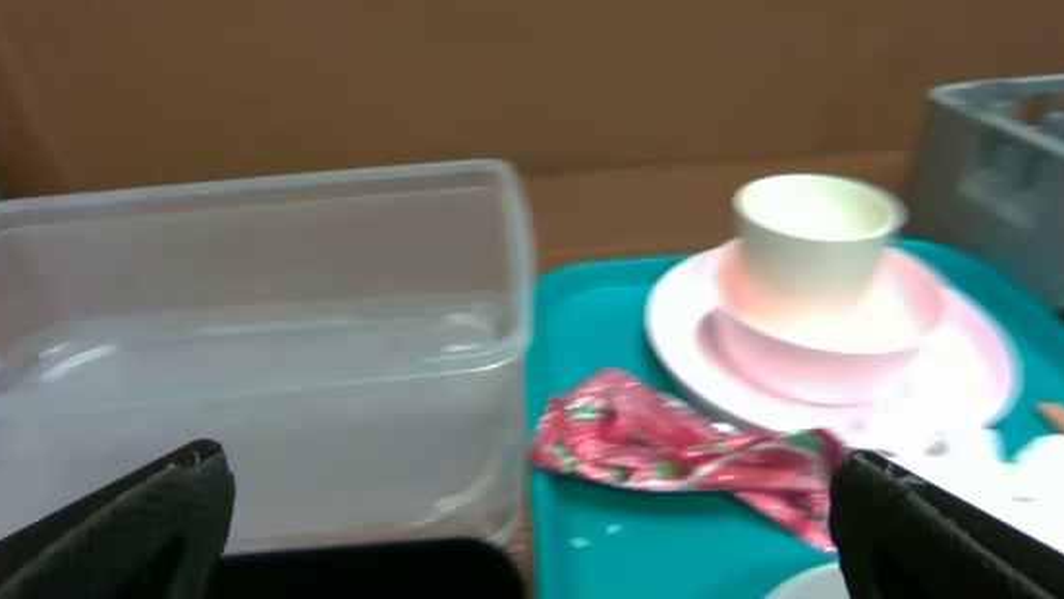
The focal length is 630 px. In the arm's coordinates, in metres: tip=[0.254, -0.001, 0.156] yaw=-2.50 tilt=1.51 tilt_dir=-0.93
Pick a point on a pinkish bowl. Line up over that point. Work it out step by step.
Pinkish bowl: at (823, 321)
Spot straight below the gripper: below the picture
Offset right in the picture ≈ 0.141 m
Offset up in the picture ≈ 0.189 m
Picture right, in the arm's axes = (cos(yaw), sin(yaw)) = (cos(-2.50), sin(-2.50)) = (-0.801, -0.598)
Picture up, in the arm's axes = (-sin(yaw), cos(yaw)) = (0.598, -0.801)
Move = offset right × picture right + offset up × picture up = 0.141 × (-0.801, -0.598) + 0.189 × (0.598, -0.801) = (0.000, -0.236) m
Target = tip + move = (0.254, -0.001) + (0.000, -0.236) = (0.254, -0.237) m
Distance to move = √(0.000² + (-0.236)²) = 0.236 m
Lined up already (within 0.02 m)? 0.236 ≥ 0.02, so no
